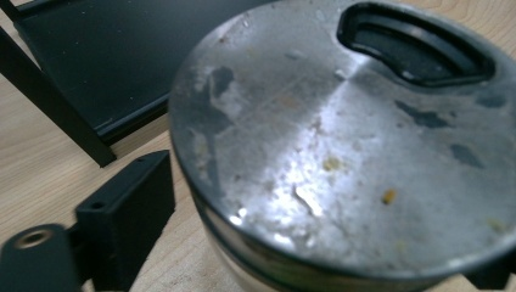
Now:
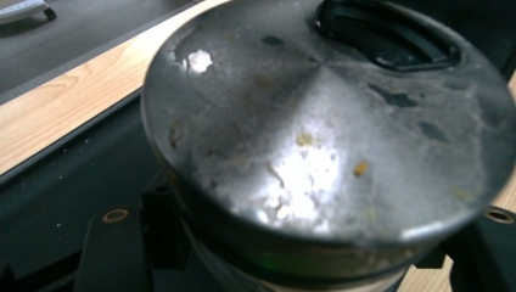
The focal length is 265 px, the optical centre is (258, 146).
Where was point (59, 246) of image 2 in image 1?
[119, 12]
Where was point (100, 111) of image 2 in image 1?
out of view
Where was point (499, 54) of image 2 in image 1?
out of view
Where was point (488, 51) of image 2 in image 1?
out of view
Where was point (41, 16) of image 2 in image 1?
out of view
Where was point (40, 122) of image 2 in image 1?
out of view
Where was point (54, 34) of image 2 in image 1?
out of view
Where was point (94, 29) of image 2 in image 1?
out of view
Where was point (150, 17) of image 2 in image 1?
out of view
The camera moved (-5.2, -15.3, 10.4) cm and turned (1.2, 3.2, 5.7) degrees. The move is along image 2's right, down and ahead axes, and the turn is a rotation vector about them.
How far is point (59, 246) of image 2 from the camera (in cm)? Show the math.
Match in image 1: (119, 12)
Lens distortion: small
Without the rotation = (119, 12) rotated by (-1.2, -3.2, -5.7) degrees = (88, 30)
Disparity in y = 30 - 246 = -216 px
Pixels from centre = 30 - 146 = -116 px
Depth = (focal length * move down - pixels from centre * move ahead) / disparity = (265 * (-15.3) - (-116) * 10.4) / (-216) = (-4054.5 - (-1206.4)) / (-216) = -2848.1 / (-216) = 13.2 cm
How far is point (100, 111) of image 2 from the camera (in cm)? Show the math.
Match in image 1: out of view, so can't triangulate
Estimated depth: about 18.6 cm
